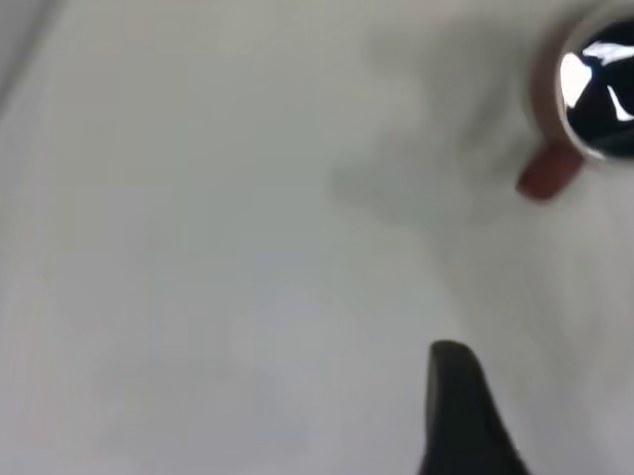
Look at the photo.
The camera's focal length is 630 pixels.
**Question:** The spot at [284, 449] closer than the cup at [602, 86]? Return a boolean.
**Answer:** false

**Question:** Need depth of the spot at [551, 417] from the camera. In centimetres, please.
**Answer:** approximately 47.2 centimeters

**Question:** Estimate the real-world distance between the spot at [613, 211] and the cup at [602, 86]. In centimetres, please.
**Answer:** approximately 8.6 centimeters

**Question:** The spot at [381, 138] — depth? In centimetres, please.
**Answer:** approximately 45.6 centimeters

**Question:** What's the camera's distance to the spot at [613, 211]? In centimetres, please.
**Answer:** approximately 42.6 centimeters

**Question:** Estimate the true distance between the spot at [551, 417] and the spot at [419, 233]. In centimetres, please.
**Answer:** approximately 17.0 centimeters

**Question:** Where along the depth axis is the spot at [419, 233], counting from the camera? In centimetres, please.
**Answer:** approximately 46.6 centimeters

